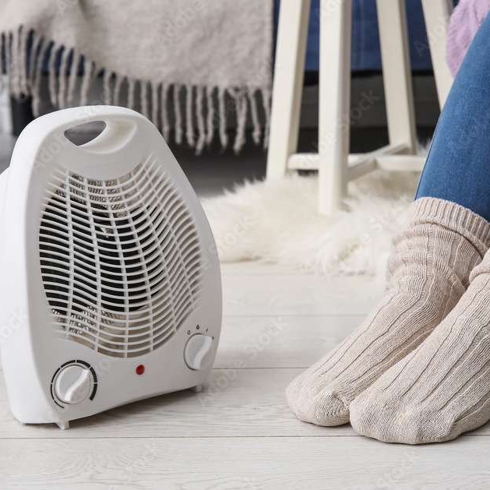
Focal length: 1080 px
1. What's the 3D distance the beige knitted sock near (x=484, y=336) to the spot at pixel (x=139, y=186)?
Approximately 30.6 cm.
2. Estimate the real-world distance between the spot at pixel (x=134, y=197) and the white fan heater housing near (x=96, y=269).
Approximately 6.7 cm.
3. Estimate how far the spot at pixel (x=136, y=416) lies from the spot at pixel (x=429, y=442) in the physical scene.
Approximately 24.6 cm.
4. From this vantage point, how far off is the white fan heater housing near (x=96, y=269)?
Approximately 85.0 cm.
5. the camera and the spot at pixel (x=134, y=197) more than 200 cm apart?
No.
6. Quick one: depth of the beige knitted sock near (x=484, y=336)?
Approximately 87.5 cm.
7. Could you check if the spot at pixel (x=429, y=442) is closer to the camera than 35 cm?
No.
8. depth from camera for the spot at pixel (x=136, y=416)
Approximately 90.7 cm.
